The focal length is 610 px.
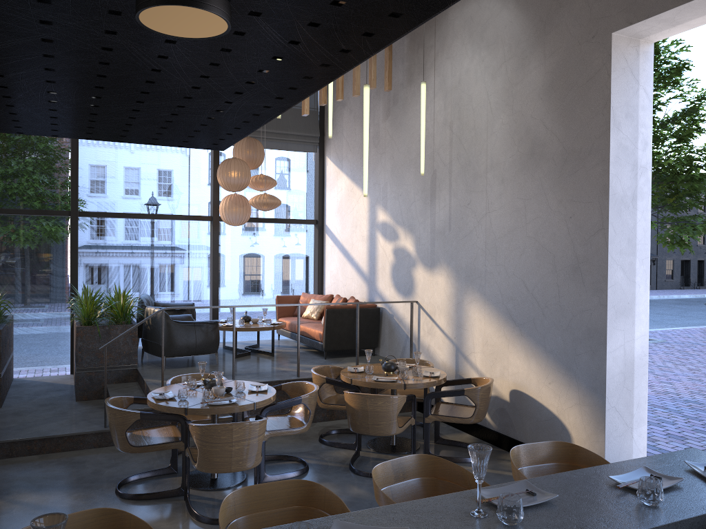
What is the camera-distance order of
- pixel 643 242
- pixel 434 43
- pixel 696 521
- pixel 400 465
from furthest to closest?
1. pixel 434 43
2. pixel 643 242
3. pixel 400 465
4. pixel 696 521

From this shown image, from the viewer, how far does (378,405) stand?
531 centimetres

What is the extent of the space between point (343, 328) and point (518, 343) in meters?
2.93

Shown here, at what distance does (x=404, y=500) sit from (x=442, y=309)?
4.65m

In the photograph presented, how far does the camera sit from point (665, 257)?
129 ft

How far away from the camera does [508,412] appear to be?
6187mm

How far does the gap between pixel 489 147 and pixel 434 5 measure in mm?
5886

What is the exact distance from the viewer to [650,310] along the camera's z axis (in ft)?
82.4

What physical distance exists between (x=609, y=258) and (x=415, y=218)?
312 centimetres

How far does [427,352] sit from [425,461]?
4.77 meters

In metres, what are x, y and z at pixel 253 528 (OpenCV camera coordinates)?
(-0.39, 1.03, 2.39)

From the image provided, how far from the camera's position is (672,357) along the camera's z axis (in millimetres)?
12502

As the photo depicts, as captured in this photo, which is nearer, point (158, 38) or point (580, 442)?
point (158, 38)

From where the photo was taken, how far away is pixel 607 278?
16.6 feet

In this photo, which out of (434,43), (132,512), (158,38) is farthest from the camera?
(434,43)

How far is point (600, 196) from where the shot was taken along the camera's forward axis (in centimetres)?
513

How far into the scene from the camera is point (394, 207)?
8.33 metres

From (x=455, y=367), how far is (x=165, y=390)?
10.7 ft

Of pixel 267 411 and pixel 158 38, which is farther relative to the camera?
pixel 267 411

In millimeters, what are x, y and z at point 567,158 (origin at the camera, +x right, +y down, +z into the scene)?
(1916, -947, 5472)

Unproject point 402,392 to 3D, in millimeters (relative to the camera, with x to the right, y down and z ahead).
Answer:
(552, 1441, 6851)

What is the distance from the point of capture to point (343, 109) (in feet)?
32.4

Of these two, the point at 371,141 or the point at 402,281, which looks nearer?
the point at 402,281
